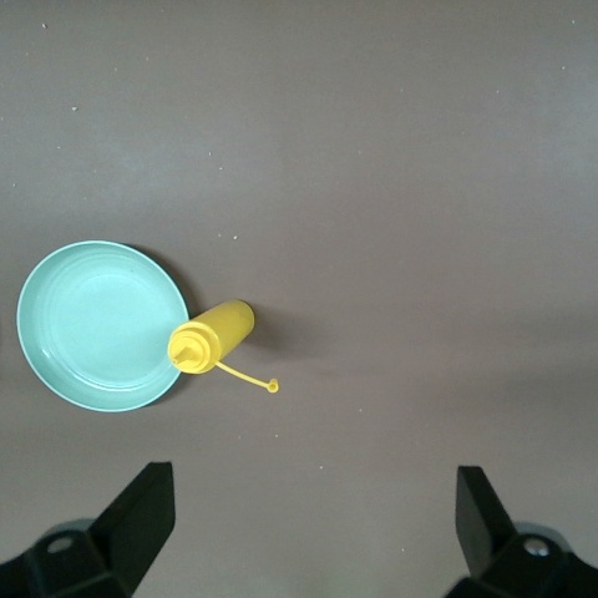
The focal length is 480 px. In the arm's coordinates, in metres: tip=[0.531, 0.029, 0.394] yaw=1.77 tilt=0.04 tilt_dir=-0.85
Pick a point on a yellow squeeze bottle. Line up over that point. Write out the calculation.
Yellow squeeze bottle: at (203, 341)
Going straight down, the gripper lands at: (350, 306)
Error right in the picture ≈ -0.122 m
Error up in the picture ≈ -0.008 m
Picture right, in the arm's axes = (cos(yaw), sin(yaw)) = (cos(1.77), sin(1.77)) = (-0.198, 0.980)
Picture up, in the arm's axes = (-sin(yaw), cos(yaw)) = (-0.980, -0.198)
Move = error right · picture right + error up · picture up = -0.122 · (-0.198, 0.980) + (-0.008) · (-0.980, -0.198) = (0.032, -0.118) m
Target = tip + move = (0.531, 0.029) + (0.032, -0.118) = (0.563, -0.089) m
Length of the move = √(0.032² + (-0.118)²) = 0.122 m
Lined up before the move (within 0.02 m)? 0.122 ≥ 0.02, so no
